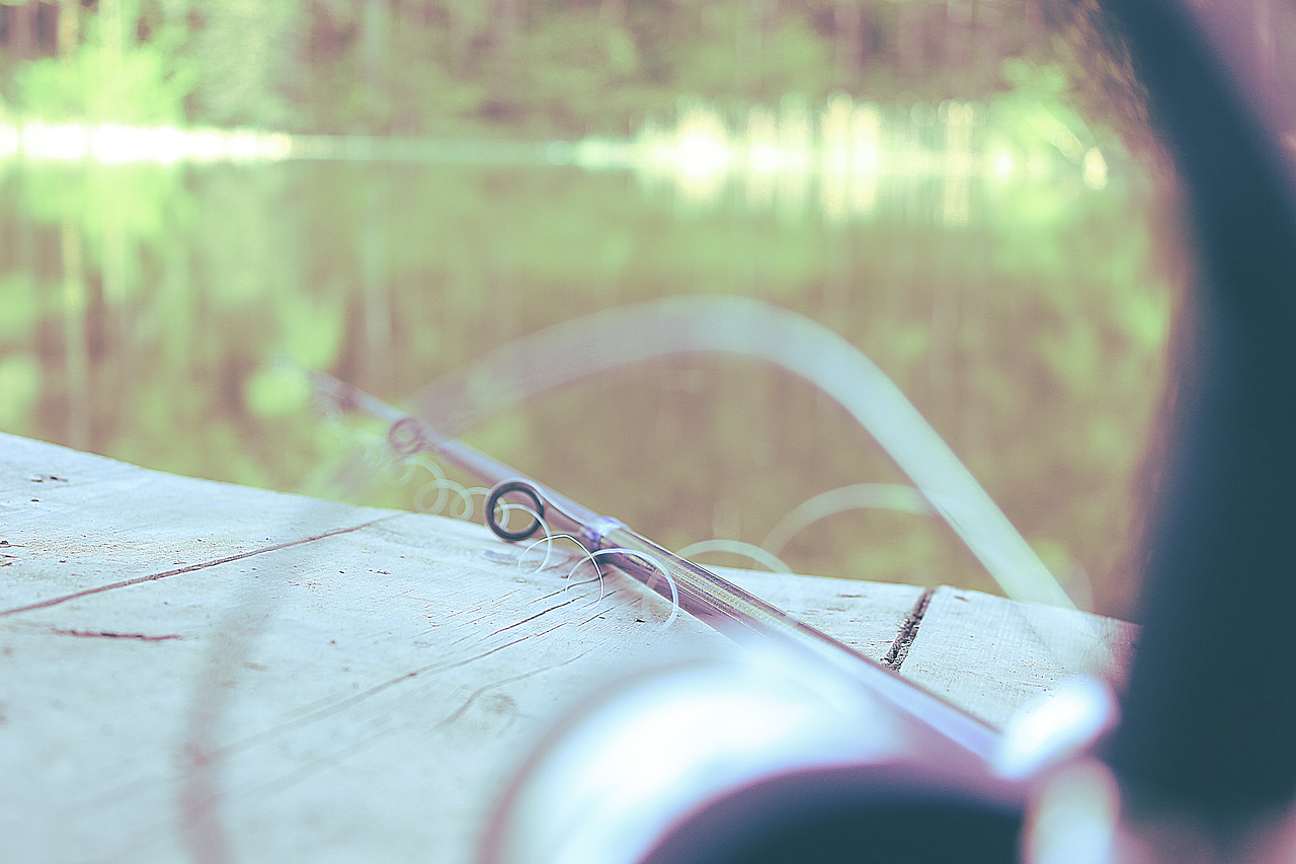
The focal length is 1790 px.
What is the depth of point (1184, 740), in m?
0.65
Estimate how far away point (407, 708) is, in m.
0.80
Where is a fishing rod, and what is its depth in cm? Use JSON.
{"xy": [678, 580], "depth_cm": 92.9}
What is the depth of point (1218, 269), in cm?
65.1
